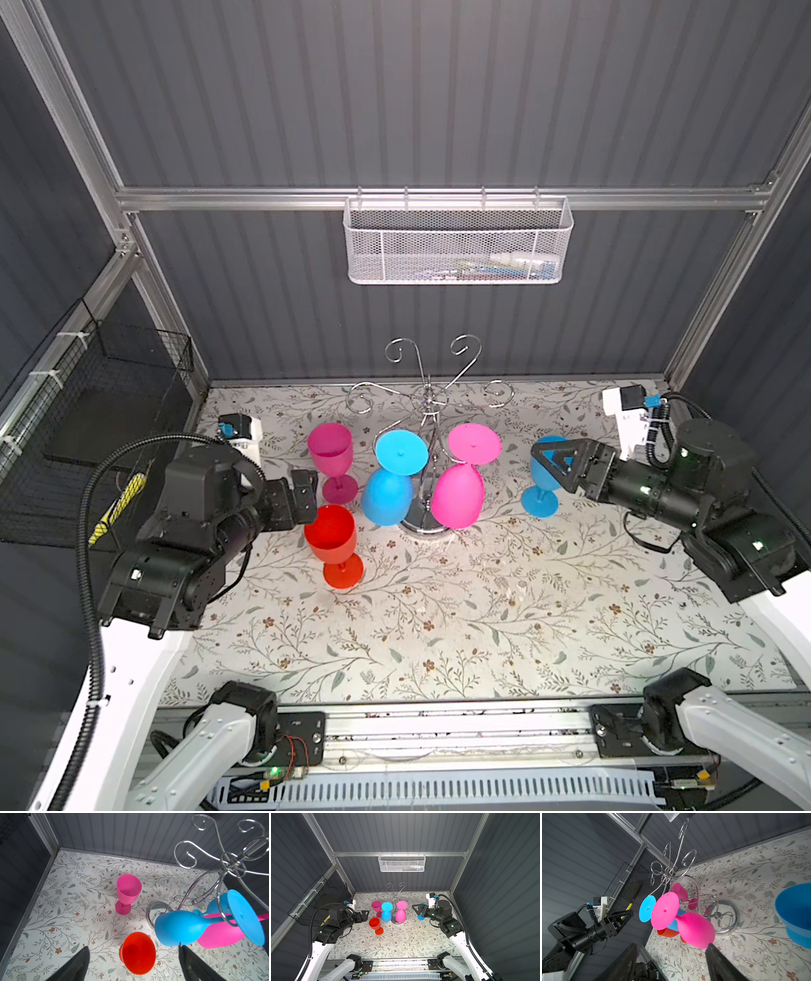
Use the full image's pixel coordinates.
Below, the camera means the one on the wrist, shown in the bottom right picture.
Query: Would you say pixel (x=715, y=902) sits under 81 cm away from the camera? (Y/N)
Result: Y.
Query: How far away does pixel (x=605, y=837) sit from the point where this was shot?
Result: 65.5 cm.
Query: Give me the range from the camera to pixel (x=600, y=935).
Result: 33.5 cm.
